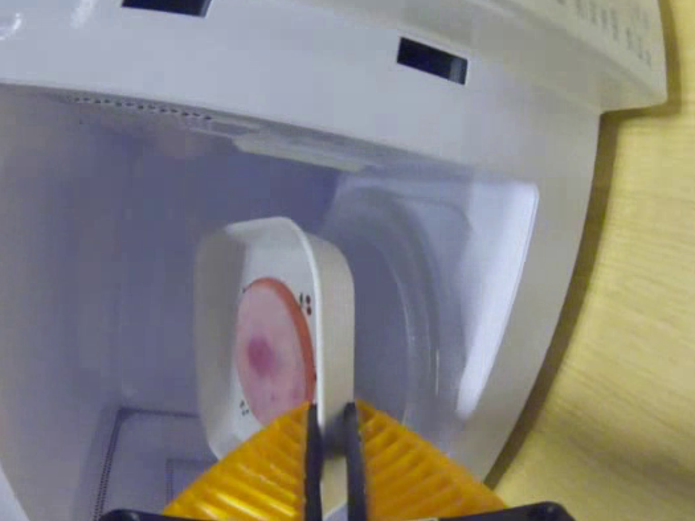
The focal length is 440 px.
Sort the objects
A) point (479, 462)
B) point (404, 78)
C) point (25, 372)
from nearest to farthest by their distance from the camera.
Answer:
point (404, 78) < point (25, 372) < point (479, 462)

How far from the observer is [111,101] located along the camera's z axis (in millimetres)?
97

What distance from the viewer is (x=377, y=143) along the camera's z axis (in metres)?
0.112

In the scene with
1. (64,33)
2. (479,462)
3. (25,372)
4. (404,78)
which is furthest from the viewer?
(479,462)

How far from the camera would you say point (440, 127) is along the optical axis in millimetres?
116

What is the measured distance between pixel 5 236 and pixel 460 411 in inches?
7.23

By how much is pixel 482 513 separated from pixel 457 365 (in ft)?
0.306

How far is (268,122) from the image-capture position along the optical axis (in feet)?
0.343

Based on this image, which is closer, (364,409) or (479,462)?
(364,409)

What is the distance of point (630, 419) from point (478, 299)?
0.088m

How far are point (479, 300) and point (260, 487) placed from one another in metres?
0.105

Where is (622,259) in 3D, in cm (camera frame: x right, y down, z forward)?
(11.3, 0.1, 14.7)

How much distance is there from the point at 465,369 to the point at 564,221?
7.4 cm

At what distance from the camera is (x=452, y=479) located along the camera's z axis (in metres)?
0.094

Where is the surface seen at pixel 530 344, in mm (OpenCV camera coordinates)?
(71, 37, 151)

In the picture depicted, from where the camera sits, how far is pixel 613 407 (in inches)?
5.40

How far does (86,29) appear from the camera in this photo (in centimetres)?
7.5

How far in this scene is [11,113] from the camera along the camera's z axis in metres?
0.089

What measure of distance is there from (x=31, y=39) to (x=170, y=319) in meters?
0.305

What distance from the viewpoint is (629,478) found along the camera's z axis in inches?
4.61

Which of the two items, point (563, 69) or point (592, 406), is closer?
point (563, 69)

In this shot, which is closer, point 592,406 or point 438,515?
point 438,515

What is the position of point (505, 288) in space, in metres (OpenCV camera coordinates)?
(0.056, 0.012, 0.142)
